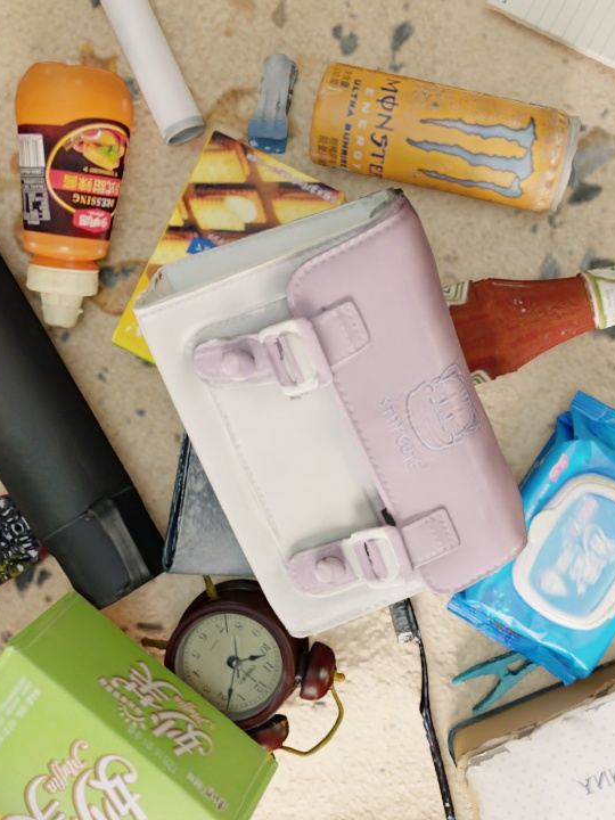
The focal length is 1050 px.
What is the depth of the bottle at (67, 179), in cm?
60.9
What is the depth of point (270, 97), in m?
0.605
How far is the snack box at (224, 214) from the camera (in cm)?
61.8
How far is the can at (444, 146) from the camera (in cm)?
59.5
